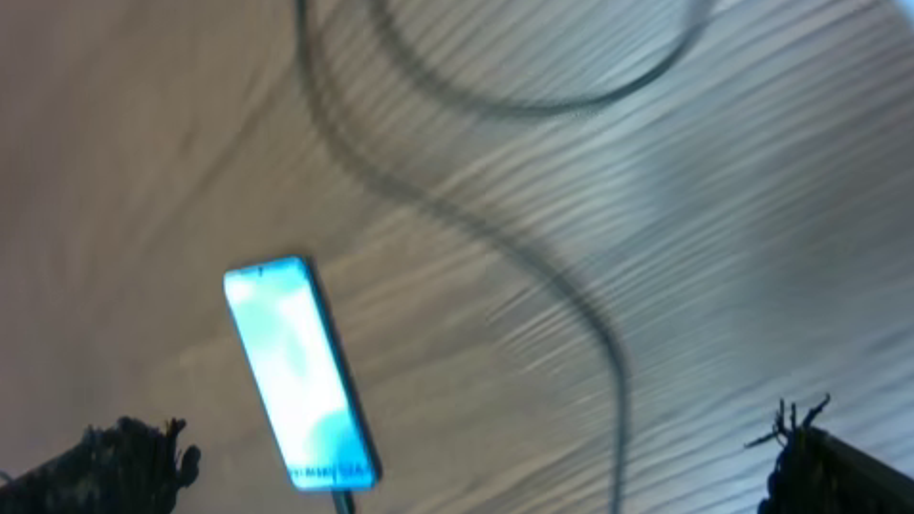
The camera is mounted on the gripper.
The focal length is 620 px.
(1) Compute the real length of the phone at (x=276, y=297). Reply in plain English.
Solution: In real life, the phone at (x=276, y=297) is about 0.163 metres long.
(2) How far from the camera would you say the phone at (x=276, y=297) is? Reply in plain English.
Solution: From where the picture was taken, the phone at (x=276, y=297) is about 0.402 metres away.
